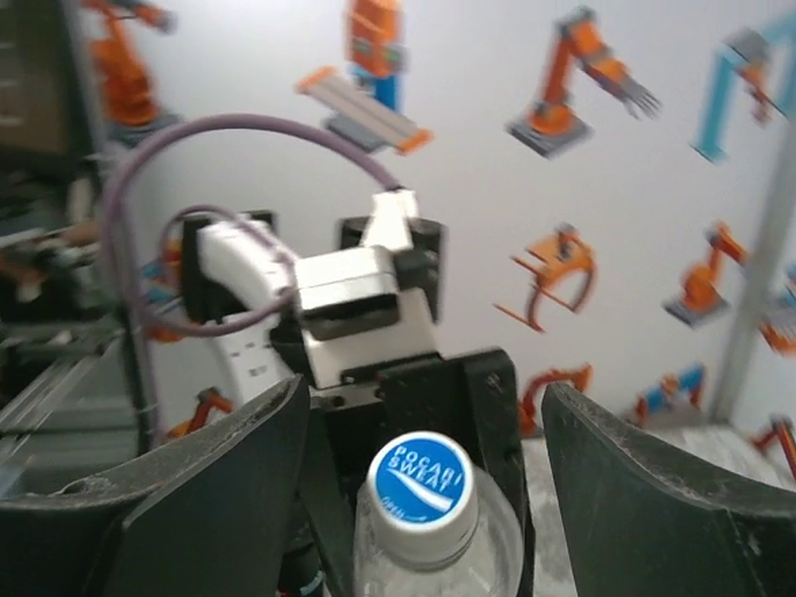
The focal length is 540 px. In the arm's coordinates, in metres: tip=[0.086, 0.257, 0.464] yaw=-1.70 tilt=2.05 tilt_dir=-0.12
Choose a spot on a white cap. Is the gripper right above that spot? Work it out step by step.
White cap: pixel (421, 475)
Where the gripper would land: (423, 425)
Error right in the image ≈ 0.000 m
Error up in the image ≈ -0.016 m
Image right, in the arm's axes = (cos(yaw), sin(yaw)) = (cos(-1.70), sin(-1.70)) = (-0.129, -0.992)
Image up, in the arm's axes = (-sin(yaw), cos(yaw)) = (0.992, -0.129)
Move = error right × image right + error up × image up = 0.000 × (-0.129, -0.992) + (-0.016) × (0.992, -0.129) = (-0.016, 0.002) m
Target = tip + move = (0.086, 0.257) + (-0.016, 0.002) = (0.070, 0.259) m
Distance to move = √((-0.016)² + 0.002²) = 0.016 m
Lined up (within 0.02 m)? 0.016 < 0.02, so yes
